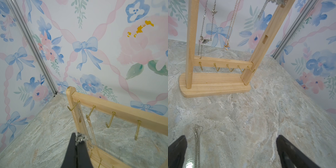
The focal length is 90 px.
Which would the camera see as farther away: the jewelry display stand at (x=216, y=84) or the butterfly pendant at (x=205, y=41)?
The jewelry display stand.
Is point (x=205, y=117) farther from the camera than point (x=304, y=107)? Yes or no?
No.
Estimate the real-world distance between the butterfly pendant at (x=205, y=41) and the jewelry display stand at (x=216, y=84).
0.138 m.
